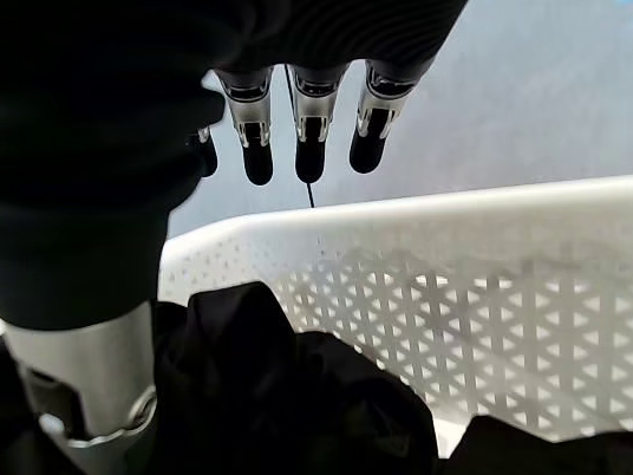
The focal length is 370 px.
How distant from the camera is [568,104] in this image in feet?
1.288

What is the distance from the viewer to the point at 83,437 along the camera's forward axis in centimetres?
6.3

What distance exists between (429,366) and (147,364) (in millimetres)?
210

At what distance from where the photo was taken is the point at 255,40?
0.237 ft

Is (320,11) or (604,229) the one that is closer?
(320,11)

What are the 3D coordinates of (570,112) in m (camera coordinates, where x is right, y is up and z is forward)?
(0.244, 0.119, 0.394)

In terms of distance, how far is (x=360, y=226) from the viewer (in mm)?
232

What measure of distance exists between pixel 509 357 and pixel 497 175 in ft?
0.923

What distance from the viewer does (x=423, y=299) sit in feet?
0.758

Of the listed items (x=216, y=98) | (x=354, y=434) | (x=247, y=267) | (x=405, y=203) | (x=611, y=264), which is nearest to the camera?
(x=216, y=98)

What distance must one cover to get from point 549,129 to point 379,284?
0.939 feet

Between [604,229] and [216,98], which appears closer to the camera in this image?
[216,98]

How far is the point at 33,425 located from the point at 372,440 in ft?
0.362

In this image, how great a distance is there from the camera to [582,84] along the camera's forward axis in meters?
0.383

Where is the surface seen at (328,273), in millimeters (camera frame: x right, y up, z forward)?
(9, -26, 262)

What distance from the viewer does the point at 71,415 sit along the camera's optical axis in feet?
0.195

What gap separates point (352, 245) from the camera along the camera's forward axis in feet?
0.792

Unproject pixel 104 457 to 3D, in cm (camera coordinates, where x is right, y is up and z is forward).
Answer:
(-4.2, -4.4, 6.8)

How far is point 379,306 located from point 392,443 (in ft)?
0.376

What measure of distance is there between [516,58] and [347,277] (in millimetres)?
308

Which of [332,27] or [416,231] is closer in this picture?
[332,27]

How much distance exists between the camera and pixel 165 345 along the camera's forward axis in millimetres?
129

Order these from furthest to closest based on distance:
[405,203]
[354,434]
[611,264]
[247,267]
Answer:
1. [247,267]
2. [405,203]
3. [611,264]
4. [354,434]
